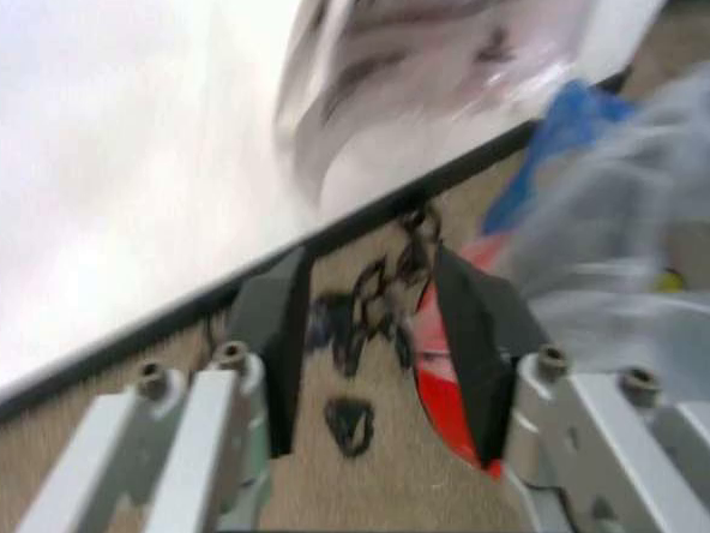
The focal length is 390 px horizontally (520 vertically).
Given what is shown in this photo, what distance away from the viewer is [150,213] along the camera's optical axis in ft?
1.265

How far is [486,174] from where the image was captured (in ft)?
2.265

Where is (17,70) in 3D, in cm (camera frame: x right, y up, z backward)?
(-22.9, 10.0, -25.9)

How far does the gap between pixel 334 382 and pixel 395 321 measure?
0.113 m

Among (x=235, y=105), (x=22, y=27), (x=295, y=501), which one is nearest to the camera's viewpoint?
(x=22, y=27)

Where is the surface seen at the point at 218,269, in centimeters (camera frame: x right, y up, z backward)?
(-17.5, -0.3, -49.6)

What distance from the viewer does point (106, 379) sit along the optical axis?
20.30 inches

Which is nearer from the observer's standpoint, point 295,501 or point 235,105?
point 235,105

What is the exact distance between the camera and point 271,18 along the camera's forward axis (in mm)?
322

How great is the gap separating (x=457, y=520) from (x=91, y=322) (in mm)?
470

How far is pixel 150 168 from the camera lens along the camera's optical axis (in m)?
0.355

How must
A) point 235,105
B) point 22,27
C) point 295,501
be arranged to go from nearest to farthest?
1. point 22,27
2. point 235,105
3. point 295,501

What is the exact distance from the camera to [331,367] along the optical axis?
1.788 feet

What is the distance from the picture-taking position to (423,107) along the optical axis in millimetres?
443

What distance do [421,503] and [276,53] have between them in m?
0.417

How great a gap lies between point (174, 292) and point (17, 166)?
205 millimetres

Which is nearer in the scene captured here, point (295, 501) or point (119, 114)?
point (119, 114)

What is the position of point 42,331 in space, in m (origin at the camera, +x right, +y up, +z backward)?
(-0.339, -0.053, -0.409)

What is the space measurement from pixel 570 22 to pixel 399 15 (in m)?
0.180

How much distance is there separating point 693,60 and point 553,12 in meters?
0.669

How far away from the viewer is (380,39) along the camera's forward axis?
0.368 metres

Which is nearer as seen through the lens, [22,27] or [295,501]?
[22,27]

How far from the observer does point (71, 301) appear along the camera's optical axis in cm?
40.4
